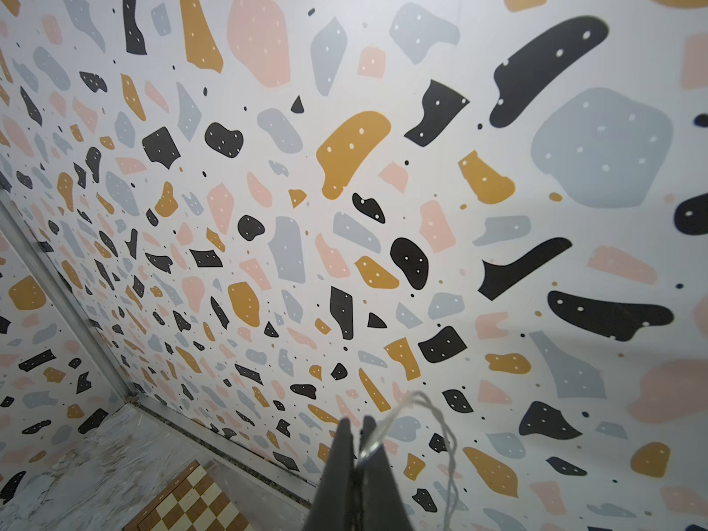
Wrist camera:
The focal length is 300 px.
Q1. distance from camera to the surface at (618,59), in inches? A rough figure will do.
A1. It's roughly 5 inches from the lens.

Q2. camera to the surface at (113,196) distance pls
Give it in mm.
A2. It's roughly 410 millimeters from the lens.

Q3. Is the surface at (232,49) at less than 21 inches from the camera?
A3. Yes.

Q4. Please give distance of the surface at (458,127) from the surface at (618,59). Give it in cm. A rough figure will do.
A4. Around 7 centimeters, point to point.

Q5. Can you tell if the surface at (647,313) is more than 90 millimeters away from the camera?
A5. Yes.

